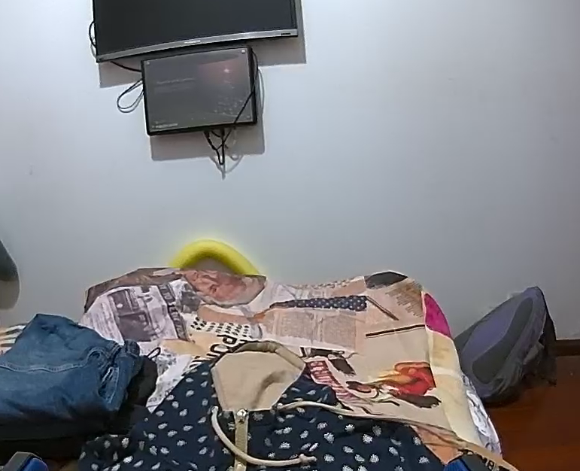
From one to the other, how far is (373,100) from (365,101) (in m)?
0.027

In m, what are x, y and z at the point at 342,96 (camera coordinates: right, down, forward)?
(0.192, -0.501, 1.611)

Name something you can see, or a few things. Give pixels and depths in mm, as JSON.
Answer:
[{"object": "backpack", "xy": [512, 351], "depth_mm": 1455}]

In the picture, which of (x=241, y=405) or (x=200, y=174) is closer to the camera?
(x=241, y=405)

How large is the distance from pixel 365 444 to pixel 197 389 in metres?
0.249

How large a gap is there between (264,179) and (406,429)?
4.276 ft

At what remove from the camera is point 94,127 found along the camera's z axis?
1632mm

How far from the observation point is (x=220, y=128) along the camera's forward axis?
1.634m

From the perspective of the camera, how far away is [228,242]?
1.728m

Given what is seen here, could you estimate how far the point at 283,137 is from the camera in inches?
64.75

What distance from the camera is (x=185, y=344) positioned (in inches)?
32.02

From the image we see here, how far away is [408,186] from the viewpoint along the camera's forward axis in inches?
65.91

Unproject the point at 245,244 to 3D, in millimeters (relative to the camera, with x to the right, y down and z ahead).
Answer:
(-165, 31, 1729)

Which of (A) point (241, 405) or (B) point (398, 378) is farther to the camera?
(B) point (398, 378)

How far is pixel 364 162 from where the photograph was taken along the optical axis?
166.0 cm

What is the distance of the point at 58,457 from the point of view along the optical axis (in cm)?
55.2

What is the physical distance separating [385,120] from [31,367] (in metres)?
1.398
